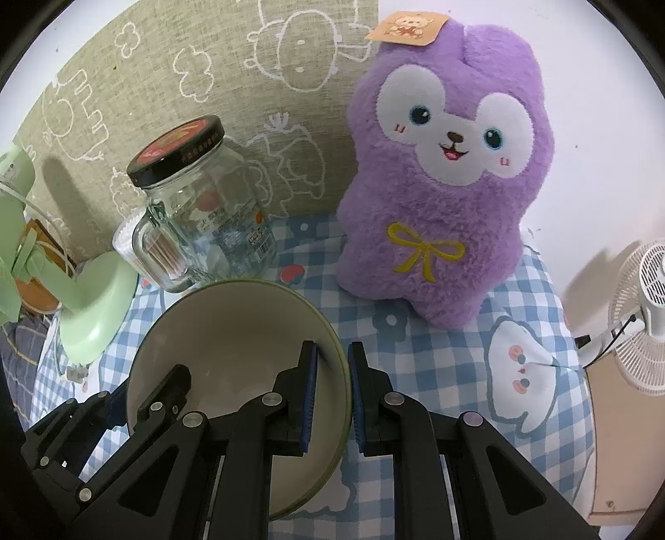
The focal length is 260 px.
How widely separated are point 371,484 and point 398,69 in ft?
0.795

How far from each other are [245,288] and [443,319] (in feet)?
0.432

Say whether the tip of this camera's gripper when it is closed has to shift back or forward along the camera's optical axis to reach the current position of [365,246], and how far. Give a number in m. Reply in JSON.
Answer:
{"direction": "forward", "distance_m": 0.027}

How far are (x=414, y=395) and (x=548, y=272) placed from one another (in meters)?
0.196

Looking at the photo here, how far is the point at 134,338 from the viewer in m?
0.200

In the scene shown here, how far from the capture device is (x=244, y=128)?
17.6cm

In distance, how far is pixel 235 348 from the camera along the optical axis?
149 mm

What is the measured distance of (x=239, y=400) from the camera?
0.469ft

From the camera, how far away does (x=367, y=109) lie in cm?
12.0

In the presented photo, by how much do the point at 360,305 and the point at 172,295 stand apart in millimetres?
185

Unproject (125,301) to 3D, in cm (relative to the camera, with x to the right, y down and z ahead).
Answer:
(-23.3, 1.9, 22.2)

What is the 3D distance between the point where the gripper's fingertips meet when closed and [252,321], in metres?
0.051

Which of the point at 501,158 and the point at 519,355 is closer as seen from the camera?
the point at 501,158

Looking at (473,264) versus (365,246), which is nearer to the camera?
(473,264)

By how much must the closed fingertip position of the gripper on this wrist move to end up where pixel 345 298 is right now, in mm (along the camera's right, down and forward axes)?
(10, -26, 73)

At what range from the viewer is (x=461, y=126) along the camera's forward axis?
0.314ft

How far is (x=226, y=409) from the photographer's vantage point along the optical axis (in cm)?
14.0

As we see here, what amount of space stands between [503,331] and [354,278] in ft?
0.418

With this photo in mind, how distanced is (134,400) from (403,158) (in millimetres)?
193

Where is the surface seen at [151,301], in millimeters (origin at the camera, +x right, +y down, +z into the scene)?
(-188, 18, 222)

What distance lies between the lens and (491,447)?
51 millimetres

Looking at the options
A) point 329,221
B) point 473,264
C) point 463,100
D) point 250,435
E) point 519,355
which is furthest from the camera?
point 329,221

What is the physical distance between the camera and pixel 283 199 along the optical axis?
24.0cm

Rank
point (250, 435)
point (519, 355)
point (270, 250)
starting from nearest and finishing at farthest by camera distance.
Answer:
point (250, 435)
point (519, 355)
point (270, 250)

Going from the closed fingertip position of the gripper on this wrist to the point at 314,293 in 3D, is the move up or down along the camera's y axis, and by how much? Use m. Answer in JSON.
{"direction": "up", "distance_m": 0.029}

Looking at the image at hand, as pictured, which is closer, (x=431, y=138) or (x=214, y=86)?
(x=431, y=138)

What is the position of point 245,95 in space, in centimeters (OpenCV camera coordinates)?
(-6.7, -14.8, 15.2)
